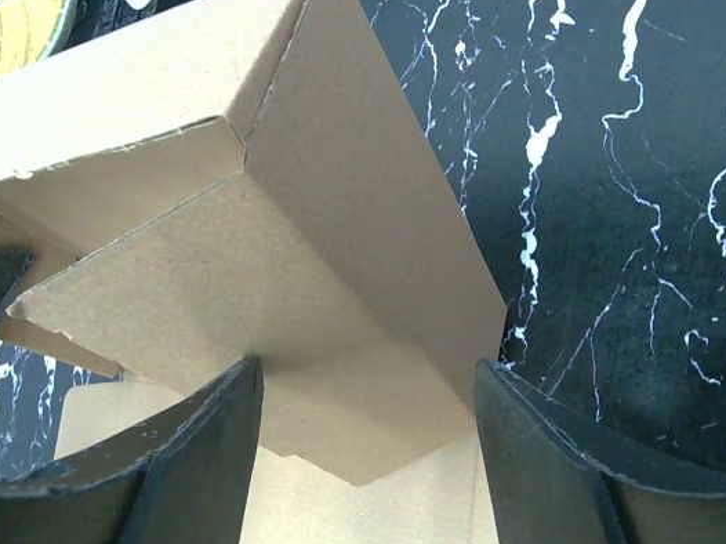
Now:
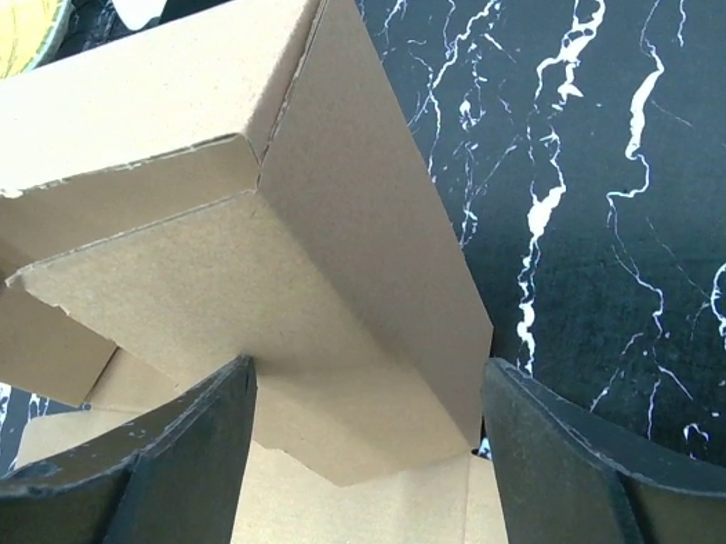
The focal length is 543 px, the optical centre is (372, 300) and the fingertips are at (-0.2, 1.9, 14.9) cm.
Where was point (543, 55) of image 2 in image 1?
out of view
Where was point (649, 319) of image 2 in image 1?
[647, 235]
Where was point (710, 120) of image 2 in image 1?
[702, 33]
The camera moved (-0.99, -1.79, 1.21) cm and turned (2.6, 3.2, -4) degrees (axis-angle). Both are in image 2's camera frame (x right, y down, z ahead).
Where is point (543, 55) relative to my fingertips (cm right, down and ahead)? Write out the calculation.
Same point in image 1: out of view, so can't triangulate
Depth by eye ≈ 29.5 cm
Right of the camera = (x − centre x) × depth / focal length = (543 − 372) × 29.5 / 543 = 9.3 cm
Down from the camera = (y − centre y) × depth / focal length = (55 − 300) × 29.5 / 543 = -13.3 cm
From the fingertips = (right, down, depth) − fingertips = (9.3, -13.3, 29.5) − (-0.2, 1.9, 14.9) = (9.5, -15.2, 14.6) cm
Between the fingers? no
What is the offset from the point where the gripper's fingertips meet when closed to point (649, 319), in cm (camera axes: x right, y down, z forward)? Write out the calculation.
Same point in image 1: (647, 235)
Lens distortion: small
With the camera's turn undone = (647, 235) rotated by (-2.6, -3.2, 4) degrees = (612, 279)
Disparity in y = 279 − 319 = -40 px
Pixels from centre = 279 − 300 = -21 px
Depth = (focal length × move down − pixels from centre × move ahead) / disparity = (543 × (-1.79) − (-21) × 1.21) / (-40) = (-971.97 − (-25.41)) / (-40) = -946.56 / (-40) = 23.7 cm
Right of the camera = (x − centre x) × depth / focal length = (649 − 372) × 23.7 / 543 = 12.1 cm
Down from the camera = (y − centre y) × depth / focal length = (319 − 300) × 23.7 / 543 = 0.8 cm
From the fingertips = (right, down, depth) − fingertips = (12.1, 0.8, 23.7) − (-0.2, 1.9, 14.9) = (12.3, -1.1, 8.8) cm
Between the fingers? no
